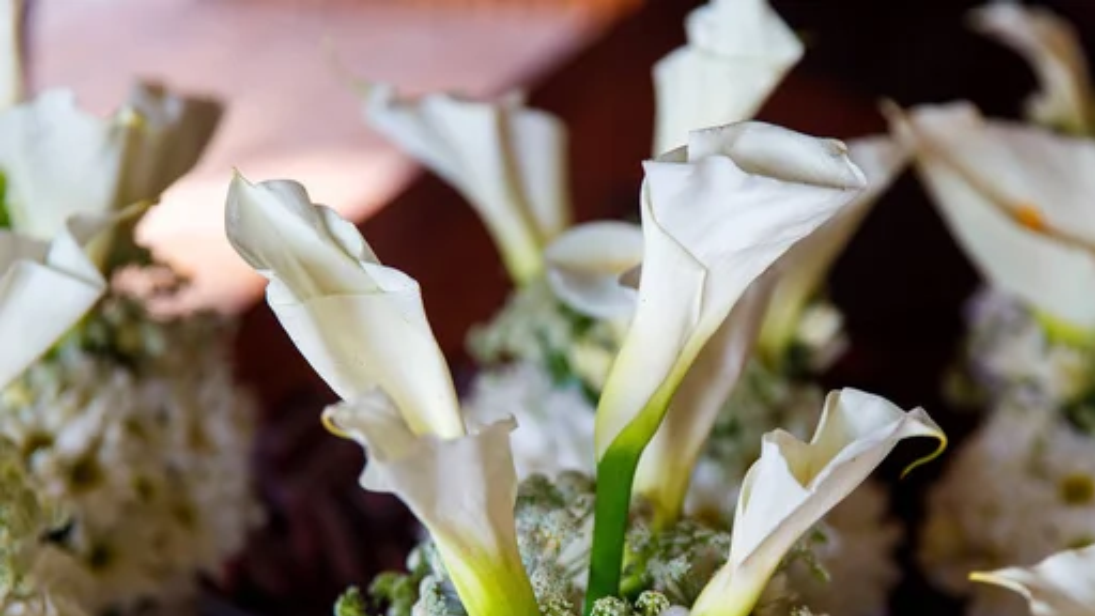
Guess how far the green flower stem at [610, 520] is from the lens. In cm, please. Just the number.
69.8

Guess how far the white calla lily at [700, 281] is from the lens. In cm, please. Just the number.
66.3

